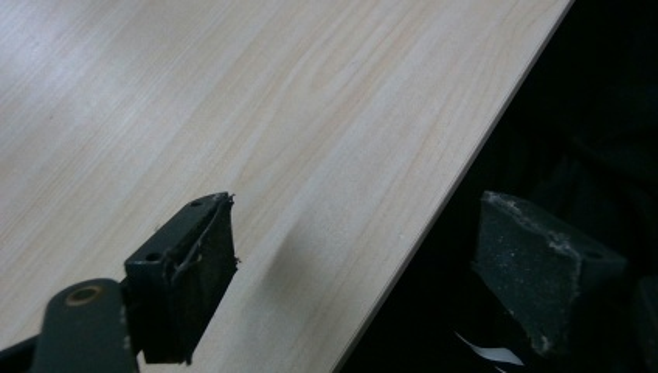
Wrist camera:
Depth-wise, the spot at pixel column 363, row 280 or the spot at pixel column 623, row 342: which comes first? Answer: The spot at pixel column 623, row 342.
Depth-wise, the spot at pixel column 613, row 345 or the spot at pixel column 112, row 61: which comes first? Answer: The spot at pixel column 613, row 345.
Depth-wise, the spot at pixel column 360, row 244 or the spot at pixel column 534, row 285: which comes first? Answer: The spot at pixel column 534, row 285.
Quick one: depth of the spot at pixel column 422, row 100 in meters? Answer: 0.122 metres.
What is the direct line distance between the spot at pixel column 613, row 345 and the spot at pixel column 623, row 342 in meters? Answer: 0.002 metres.
